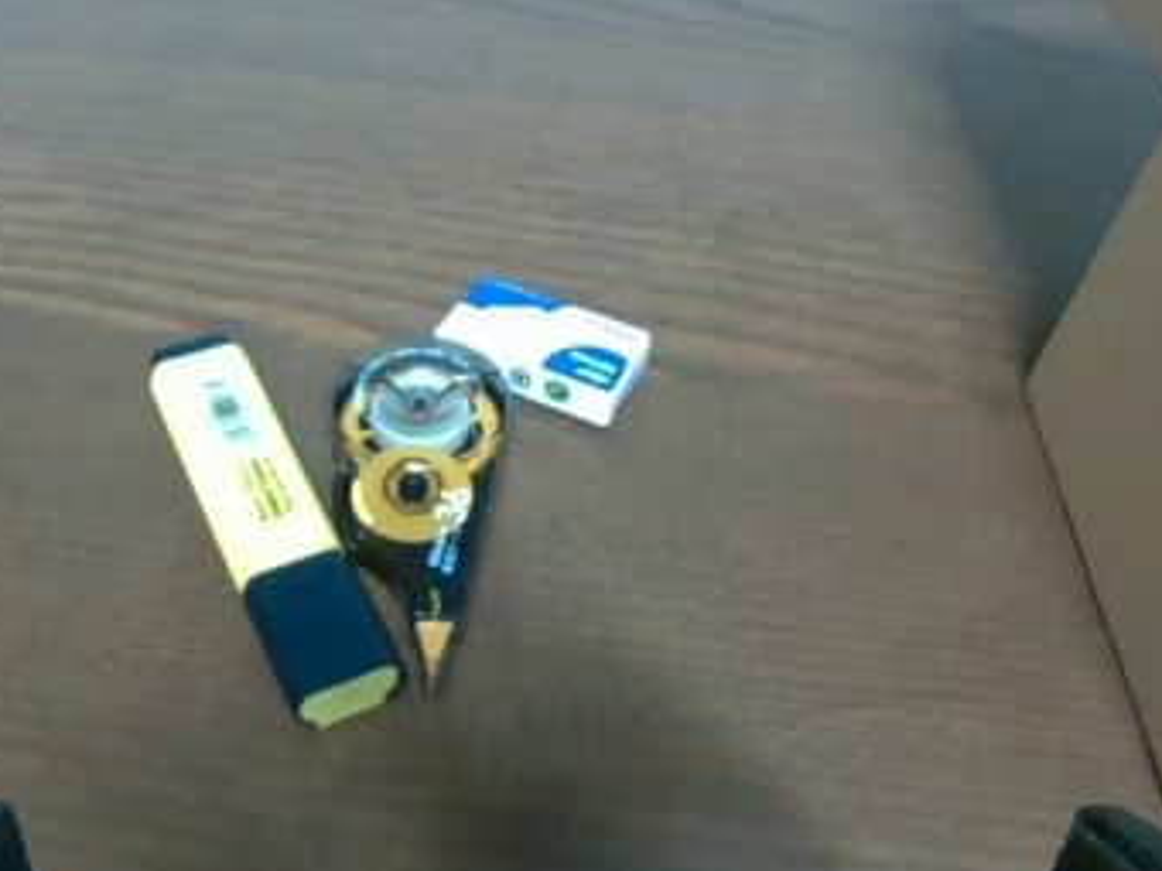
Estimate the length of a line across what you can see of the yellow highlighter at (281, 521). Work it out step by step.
Physical size ~ 2.4 cm
Opposite edges: (224, 550), (319, 503)
Size in the image = sqrt((319 - 224)**2 + (550 - 503)**2) = 106 px
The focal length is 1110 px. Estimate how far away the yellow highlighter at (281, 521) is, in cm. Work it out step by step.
Distance = focal length * physical size / size in the image = 1110 * 2.4 / 106 = 25.1 cm
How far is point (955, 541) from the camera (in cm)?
28.5
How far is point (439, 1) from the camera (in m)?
0.455
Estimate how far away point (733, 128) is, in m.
0.409
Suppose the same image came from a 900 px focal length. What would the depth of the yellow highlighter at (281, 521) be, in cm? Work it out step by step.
Distance = focal length * physical size / size in the image = 900 * 2.4 / 106 = 20.4 cm
